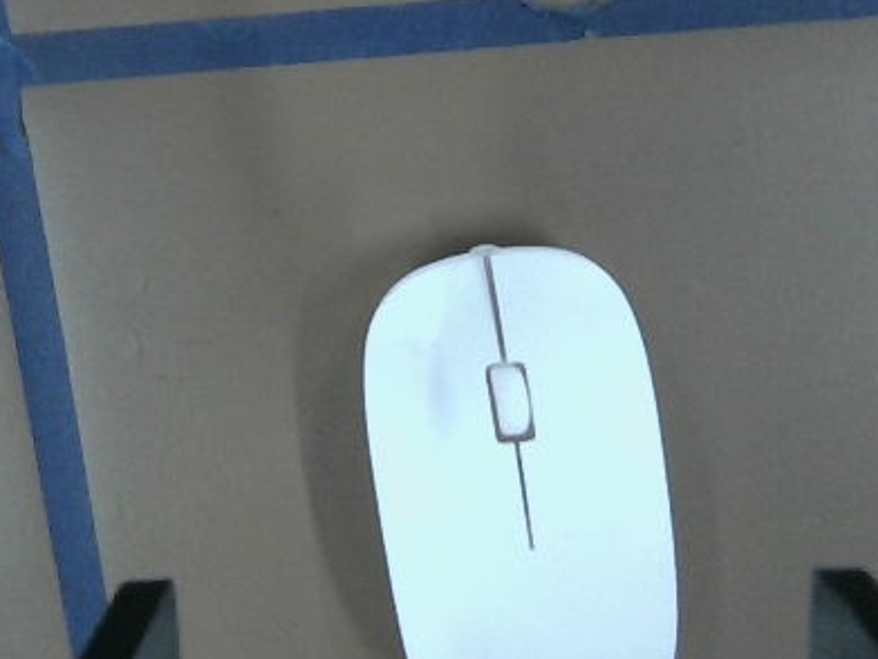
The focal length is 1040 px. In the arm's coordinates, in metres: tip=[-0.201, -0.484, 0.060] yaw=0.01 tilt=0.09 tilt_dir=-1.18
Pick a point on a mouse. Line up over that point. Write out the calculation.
Mouse: at (511, 413)
Spot straight below the gripper: (463, 478)
Offset right in the picture ≈ 0.010 m
Offset up in the picture ≈ 0.013 m
Picture right, in the arm's axes = (cos(yaw), sin(yaw)) = (cos(0.01), sin(0.01)) = (1.000, 0.010)
Picture up, in the arm's axes = (-sin(yaw), cos(yaw)) = (-0.010, 1.000)
Move = offset right * picture right + offset up * picture up = 0.010 * (1.000, 0.010) + 0.013 * (-0.010, 1.000) = (0.010, 0.013) m
New position = tip + move = (-0.201, -0.484) + (0.010, 0.013) = (-0.191, -0.471) m
Distance to move = sqrt(0.010^2 + 0.013^2) = 0.016 m
Lined up before the move (within 0.02 m)? 0.016 < 0.02, so yes
